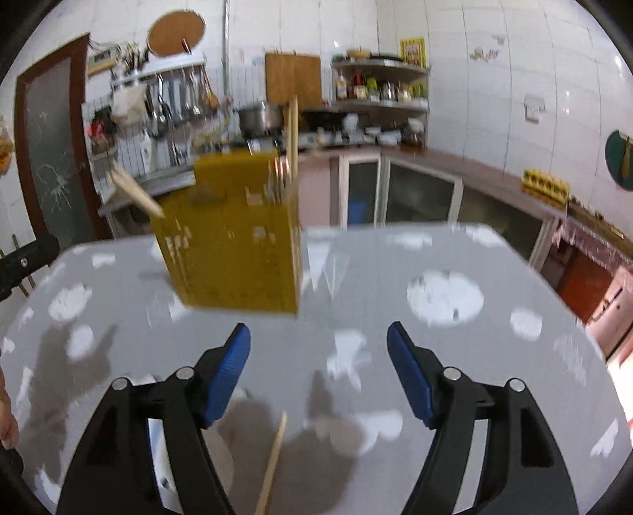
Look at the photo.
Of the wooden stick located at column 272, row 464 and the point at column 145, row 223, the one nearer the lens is the wooden stick located at column 272, row 464.
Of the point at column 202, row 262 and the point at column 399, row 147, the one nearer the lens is the point at column 202, row 262.
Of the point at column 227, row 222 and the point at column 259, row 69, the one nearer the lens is the point at column 227, row 222.
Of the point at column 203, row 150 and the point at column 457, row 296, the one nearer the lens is the point at column 457, row 296.
